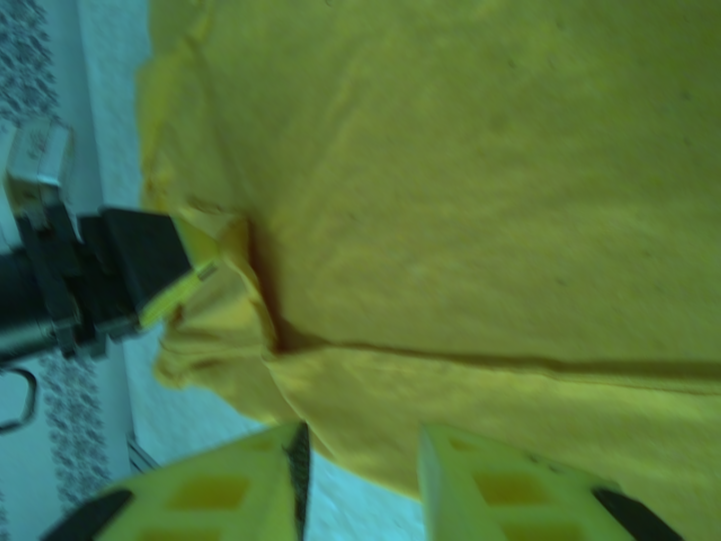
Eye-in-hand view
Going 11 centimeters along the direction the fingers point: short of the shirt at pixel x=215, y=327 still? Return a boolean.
True

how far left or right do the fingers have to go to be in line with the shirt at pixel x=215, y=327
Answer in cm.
Lining my fingers up with the shirt at pixel x=215, y=327 takes a sideways move of 12.8 centimeters to the left.

